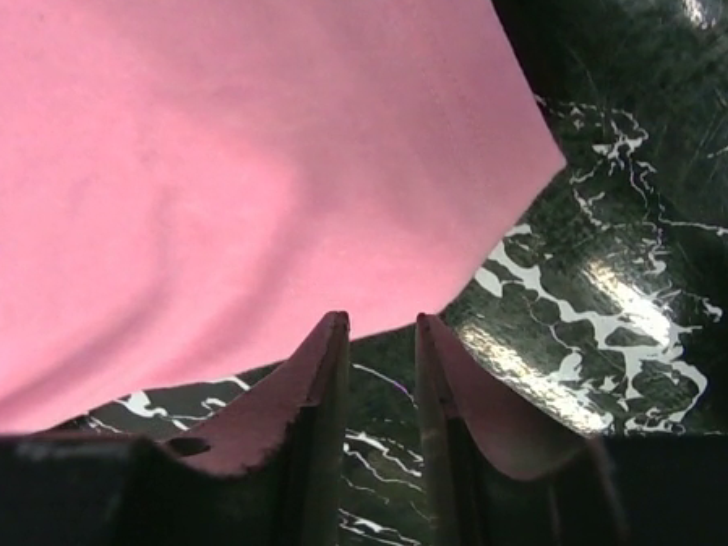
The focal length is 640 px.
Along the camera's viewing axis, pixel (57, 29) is 6.2 in out.
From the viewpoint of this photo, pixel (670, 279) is 7.5 in away.
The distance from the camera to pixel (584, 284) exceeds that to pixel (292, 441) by 4.5 in.
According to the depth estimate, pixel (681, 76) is 5.7 in from the camera.
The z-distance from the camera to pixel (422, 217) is 7.3 in.
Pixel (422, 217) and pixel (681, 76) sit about 3.0 in from each other.
